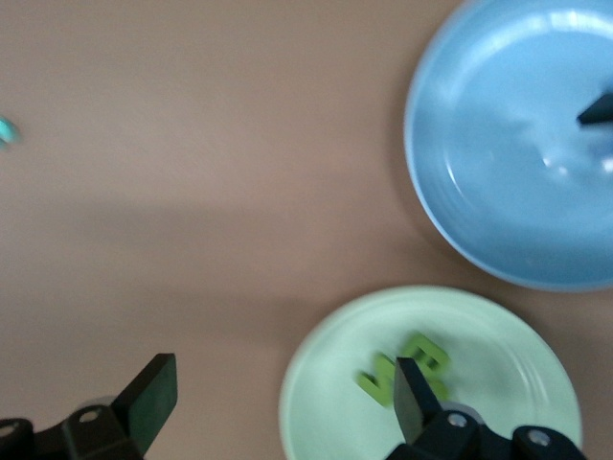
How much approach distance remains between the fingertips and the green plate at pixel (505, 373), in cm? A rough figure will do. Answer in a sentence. It's 9 centimeters.
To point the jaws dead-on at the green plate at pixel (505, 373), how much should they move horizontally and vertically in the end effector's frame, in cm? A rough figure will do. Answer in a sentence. Shift 15 centimeters to the right and 4 centimeters down.
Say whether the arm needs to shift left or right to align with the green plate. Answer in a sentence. That's right.
